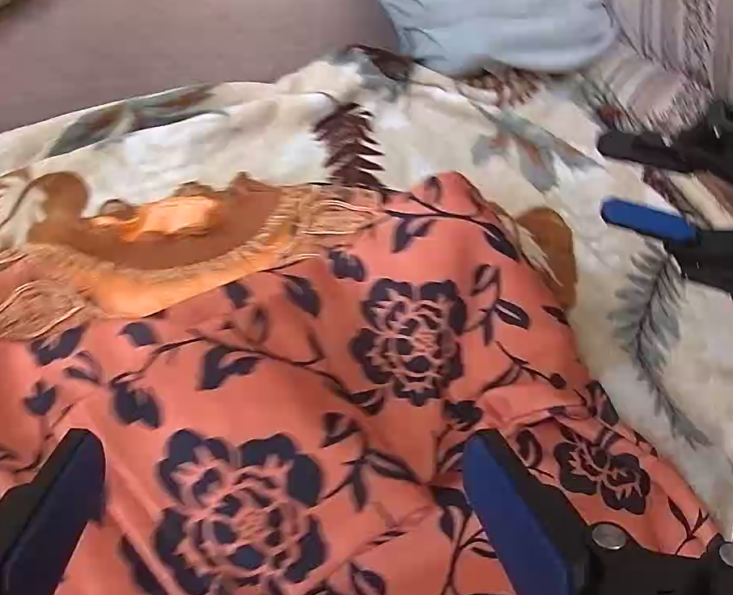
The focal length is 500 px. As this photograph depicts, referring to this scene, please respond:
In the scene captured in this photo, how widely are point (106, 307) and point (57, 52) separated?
29.2cm

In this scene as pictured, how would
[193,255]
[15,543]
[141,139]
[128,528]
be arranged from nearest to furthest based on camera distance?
[15,543], [128,528], [193,255], [141,139]

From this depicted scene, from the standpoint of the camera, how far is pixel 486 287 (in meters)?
0.289

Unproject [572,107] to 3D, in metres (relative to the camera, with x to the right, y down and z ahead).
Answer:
(0.266, -0.232, 0.552)

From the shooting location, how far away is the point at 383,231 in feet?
0.980

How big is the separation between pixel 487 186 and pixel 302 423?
0.289 meters

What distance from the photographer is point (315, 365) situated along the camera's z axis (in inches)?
9.61

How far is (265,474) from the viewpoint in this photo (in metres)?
0.181

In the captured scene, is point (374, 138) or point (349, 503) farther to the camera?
point (374, 138)

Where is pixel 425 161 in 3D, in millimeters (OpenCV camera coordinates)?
(52, -115, 411)

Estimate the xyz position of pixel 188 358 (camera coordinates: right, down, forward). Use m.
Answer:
(-0.075, 0.026, 0.200)

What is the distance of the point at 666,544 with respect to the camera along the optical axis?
0.672ft

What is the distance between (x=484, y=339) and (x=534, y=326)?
0.031 metres

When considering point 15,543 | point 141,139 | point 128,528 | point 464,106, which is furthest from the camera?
point 464,106

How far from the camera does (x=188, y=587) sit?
152 millimetres

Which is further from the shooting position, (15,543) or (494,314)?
(494,314)

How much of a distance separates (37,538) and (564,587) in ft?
0.296

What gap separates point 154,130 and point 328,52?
248 millimetres

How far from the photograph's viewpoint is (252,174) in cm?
36.2

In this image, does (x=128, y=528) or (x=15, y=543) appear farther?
(x=128, y=528)

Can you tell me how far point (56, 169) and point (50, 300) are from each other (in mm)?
146

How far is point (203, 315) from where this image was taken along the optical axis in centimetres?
25.2

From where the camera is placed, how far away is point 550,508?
8.4 cm
